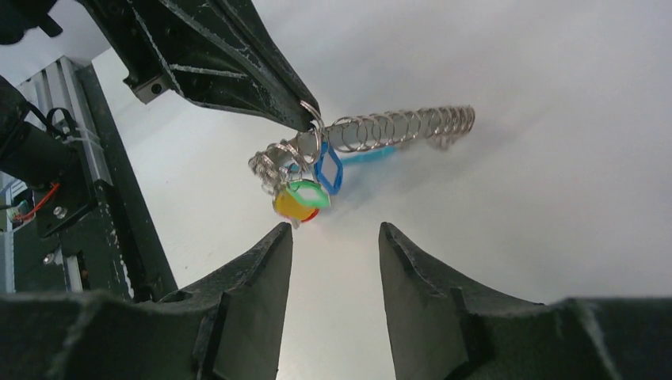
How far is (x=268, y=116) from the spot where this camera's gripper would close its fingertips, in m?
0.073

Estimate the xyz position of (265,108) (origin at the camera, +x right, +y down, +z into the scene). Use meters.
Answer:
(-0.038, -0.043, 0.177)

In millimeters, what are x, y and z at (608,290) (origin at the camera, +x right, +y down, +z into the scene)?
(178, 66, 222)

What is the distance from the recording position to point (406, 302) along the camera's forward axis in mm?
92

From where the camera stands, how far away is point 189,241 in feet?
1.096

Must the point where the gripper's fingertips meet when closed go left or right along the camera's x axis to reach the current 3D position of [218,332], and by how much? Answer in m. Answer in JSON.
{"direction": "left", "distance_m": 0.018}

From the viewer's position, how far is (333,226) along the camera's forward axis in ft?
0.983

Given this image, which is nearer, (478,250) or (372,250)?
(478,250)

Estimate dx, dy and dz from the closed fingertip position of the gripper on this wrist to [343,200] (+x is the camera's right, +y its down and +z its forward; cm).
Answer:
(0.6, -0.8, 16.1)

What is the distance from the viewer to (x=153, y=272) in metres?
0.339

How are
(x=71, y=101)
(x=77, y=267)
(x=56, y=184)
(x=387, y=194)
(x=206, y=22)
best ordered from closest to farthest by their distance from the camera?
1. (x=206, y=22)
2. (x=387, y=194)
3. (x=77, y=267)
4. (x=56, y=184)
5. (x=71, y=101)

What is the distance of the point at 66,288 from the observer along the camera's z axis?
33.9 cm

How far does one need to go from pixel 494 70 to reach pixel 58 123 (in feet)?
1.905

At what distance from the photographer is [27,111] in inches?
14.97

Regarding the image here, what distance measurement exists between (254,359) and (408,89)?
1.074ft

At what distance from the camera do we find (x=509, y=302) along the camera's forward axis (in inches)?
2.73

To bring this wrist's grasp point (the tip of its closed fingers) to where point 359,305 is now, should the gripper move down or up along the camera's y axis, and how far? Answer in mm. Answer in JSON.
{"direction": "down", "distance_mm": 71}

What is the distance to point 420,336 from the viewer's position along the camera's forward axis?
0.076 m

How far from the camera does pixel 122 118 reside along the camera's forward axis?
18.65 inches

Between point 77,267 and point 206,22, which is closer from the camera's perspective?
point 206,22

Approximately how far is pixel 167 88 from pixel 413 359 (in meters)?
0.191

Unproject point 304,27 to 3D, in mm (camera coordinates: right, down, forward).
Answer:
(-48, -225, 467)

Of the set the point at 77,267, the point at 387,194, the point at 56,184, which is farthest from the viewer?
the point at 56,184

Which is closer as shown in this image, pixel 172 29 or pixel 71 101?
pixel 172 29

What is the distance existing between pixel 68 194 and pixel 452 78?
0.460 m

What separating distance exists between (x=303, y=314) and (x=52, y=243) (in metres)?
0.315

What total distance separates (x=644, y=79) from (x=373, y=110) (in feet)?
0.780
